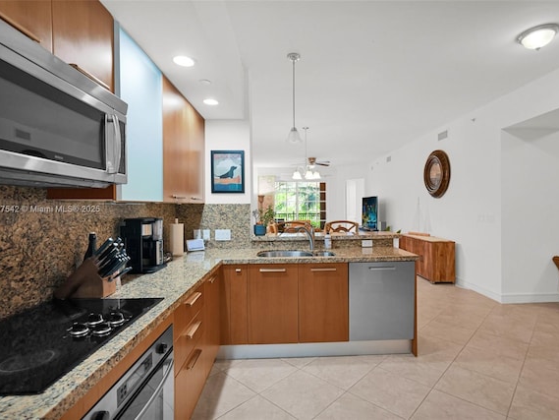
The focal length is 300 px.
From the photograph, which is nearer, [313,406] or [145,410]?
[145,410]

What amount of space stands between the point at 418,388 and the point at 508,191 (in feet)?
9.96

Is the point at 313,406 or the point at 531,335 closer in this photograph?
the point at 313,406

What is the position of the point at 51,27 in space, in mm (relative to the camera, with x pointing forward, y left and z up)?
(1067, 799, 642)

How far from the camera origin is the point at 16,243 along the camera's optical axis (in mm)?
1258

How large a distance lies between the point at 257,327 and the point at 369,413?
995 mm

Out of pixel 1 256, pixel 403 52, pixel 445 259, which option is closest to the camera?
pixel 1 256

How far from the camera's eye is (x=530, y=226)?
12.4 feet

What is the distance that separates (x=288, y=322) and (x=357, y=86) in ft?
8.94

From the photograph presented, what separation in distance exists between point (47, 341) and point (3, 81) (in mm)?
785

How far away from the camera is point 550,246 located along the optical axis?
381 cm

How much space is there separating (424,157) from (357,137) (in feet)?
4.55

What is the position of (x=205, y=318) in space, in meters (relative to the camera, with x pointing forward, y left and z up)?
(1.95, 0.48, -0.71)

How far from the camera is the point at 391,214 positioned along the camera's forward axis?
749 cm

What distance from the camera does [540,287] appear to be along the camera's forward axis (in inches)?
150

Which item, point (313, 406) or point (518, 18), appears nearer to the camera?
point (313, 406)

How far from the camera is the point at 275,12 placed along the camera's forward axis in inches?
83.7

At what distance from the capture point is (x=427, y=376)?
217 cm

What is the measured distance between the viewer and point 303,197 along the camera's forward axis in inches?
401

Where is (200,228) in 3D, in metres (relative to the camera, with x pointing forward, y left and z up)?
(2.99, 0.78, -0.19)

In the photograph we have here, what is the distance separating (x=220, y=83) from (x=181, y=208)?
135cm

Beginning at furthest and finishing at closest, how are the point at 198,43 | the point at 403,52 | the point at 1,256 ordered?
the point at 403,52 → the point at 198,43 → the point at 1,256

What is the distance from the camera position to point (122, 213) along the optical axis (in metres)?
2.08
